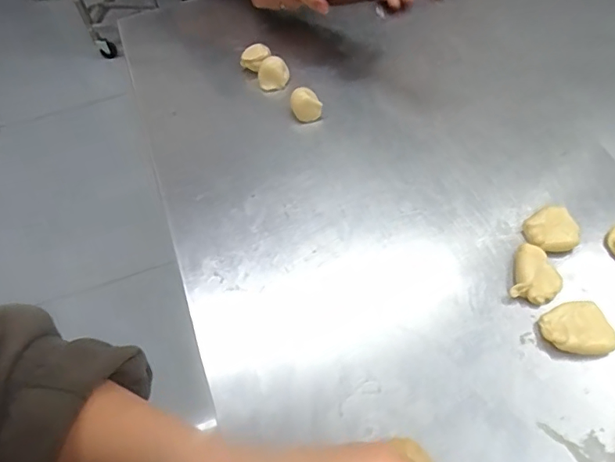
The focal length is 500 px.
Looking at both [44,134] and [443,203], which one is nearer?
[443,203]

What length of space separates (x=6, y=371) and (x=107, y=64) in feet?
5.91

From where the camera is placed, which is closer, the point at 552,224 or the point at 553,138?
the point at 552,224

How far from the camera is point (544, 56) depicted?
1.962 feet

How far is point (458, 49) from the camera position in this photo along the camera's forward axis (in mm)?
621

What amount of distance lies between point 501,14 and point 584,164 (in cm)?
26.0

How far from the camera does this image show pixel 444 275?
44.3 cm

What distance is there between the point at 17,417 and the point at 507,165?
462mm

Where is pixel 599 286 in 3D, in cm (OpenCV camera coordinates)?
(25.2, 4.8, 43.3)

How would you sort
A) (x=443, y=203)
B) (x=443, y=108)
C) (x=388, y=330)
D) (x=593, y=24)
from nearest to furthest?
1. (x=388, y=330)
2. (x=443, y=203)
3. (x=443, y=108)
4. (x=593, y=24)

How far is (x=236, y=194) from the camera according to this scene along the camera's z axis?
20.04 inches

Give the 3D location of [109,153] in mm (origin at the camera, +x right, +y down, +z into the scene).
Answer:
(-688, -271, 1749)

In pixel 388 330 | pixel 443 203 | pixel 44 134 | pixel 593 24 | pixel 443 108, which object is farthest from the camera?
pixel 44 134

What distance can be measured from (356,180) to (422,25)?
0.947 ft

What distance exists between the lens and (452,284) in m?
0.44

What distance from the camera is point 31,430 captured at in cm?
25.7

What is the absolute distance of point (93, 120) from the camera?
5.633 ft

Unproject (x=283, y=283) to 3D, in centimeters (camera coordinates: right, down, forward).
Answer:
(-2.1, 4.7, 45.1)

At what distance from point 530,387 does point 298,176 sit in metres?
0.28

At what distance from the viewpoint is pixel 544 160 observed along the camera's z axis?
0.51 meters

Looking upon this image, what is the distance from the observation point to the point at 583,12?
0.63m

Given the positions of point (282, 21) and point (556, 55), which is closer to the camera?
point (556, 55)

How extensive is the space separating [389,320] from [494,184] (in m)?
0.18
